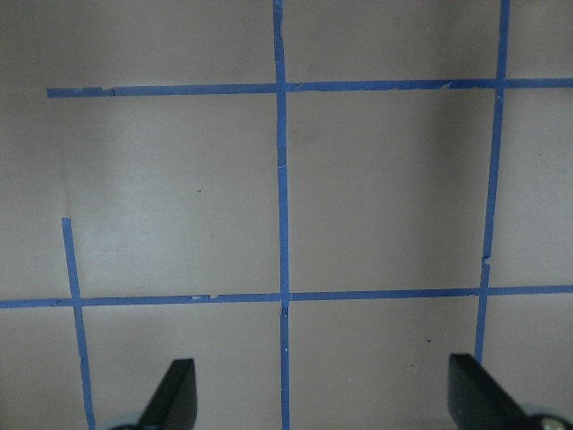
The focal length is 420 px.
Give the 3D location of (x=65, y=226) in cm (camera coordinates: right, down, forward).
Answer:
(-25.3, 1.3, 47.3)

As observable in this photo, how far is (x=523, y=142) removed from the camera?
0.46 metres

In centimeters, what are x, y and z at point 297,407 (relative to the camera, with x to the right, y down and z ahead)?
(1.2, 24.4, 52.8)

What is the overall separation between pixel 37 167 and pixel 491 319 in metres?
0.56

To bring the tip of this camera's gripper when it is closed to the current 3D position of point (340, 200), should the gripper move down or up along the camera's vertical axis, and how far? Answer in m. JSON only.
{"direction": "up", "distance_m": 0.075}

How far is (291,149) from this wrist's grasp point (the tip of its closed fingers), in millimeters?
328

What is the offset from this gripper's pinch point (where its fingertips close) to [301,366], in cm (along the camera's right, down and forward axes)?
(0.4, 13.0, 35.6)

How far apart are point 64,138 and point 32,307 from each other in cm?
20.6

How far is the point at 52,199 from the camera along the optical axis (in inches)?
18.36

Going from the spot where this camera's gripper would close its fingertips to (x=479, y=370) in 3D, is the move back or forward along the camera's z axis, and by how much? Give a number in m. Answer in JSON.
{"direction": "back", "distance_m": 0.031}

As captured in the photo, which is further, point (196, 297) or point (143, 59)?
point (196, 297)

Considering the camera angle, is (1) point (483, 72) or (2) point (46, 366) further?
(2) point (46, 366)

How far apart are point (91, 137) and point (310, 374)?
378 mm

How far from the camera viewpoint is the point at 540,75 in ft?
1.47

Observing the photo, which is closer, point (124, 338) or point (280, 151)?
point (280, 151)

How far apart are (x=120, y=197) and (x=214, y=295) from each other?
155 millimetres

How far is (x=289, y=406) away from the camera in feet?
1.73

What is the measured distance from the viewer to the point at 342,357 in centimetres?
51.5

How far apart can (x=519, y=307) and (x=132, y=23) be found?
1.793ft

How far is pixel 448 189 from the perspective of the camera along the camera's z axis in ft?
1.55

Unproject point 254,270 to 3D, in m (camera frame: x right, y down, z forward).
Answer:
(-0.040, 0.066, 0.489)

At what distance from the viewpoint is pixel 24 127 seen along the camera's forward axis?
450 mm

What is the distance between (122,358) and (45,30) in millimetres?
379

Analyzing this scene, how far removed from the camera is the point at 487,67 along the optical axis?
17.57 inches

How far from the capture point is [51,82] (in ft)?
1.45
